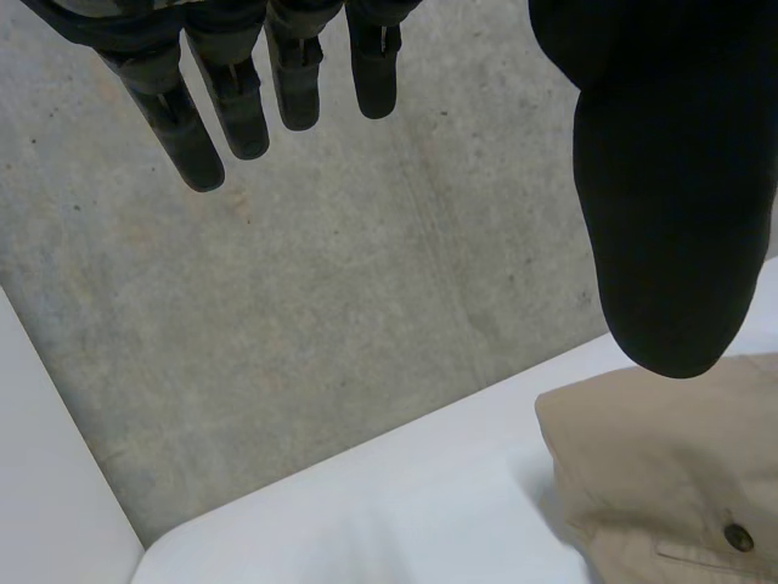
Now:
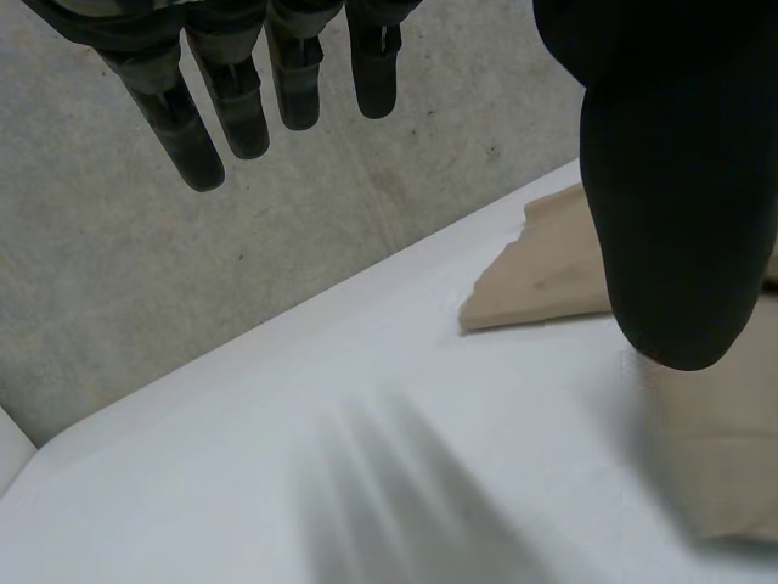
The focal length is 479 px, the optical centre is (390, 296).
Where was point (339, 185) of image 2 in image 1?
[439, 323]
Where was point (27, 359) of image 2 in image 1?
[147, 463]
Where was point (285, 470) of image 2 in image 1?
out of view
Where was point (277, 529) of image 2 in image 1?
out of view
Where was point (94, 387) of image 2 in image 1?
[198, 493]
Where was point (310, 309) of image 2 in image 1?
[403, 442]
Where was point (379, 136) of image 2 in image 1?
[479, 281]
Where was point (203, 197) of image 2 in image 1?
[317, 329]
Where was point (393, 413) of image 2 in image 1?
out of view
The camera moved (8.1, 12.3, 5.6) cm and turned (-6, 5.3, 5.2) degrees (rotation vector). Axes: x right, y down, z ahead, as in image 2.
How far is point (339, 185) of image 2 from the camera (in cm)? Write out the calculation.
Same point in image 1: (439, 323)
Lens distortion: small
With the camera's turn undone = (439, 323) rotated by (6, -5.3, -5.2) degrees = (394, 270)
Shift in y = 270 - 185 = 85 px
Pixels from centre = 270 - 296 = -26 px
Depth = (focal length * move down - pixels from centre * move ahead) / shift = (479 * 12.3 - (-26) * 5.6) / 85 = (5891.7 - (-145.6)) / 85 = 6037.3 / 85 = 71.0 cm
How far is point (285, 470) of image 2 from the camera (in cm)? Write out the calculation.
Same point in image 1: out of view, so can't triangulate
Depth ≈ 33.1 cm
